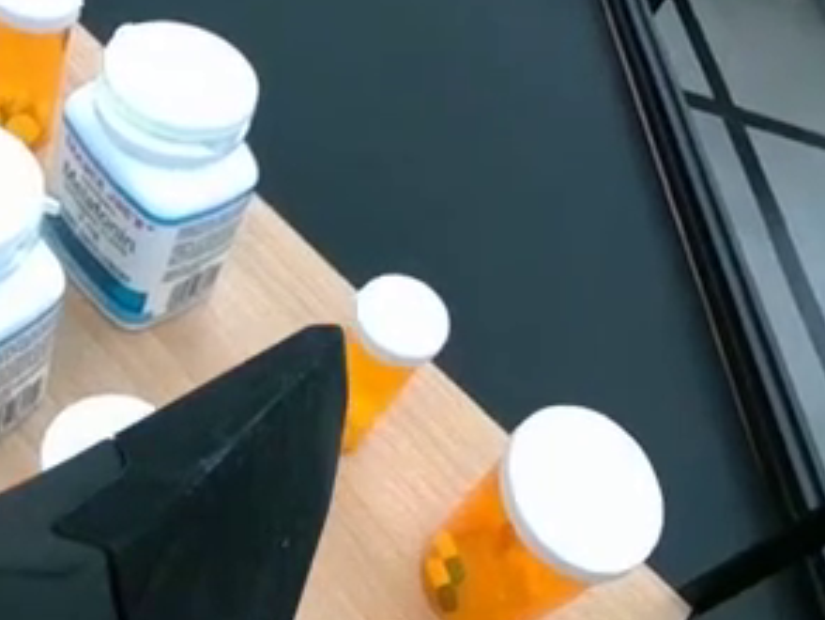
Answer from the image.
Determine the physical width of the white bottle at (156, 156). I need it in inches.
2.1 in
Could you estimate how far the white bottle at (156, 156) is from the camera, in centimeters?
23.3 cm
